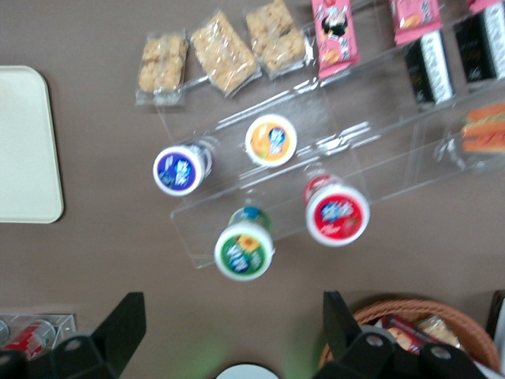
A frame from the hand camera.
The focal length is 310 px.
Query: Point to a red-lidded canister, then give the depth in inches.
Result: column 337, row 215, 10.9 inches
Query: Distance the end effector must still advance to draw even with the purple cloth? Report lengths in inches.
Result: Not visible.
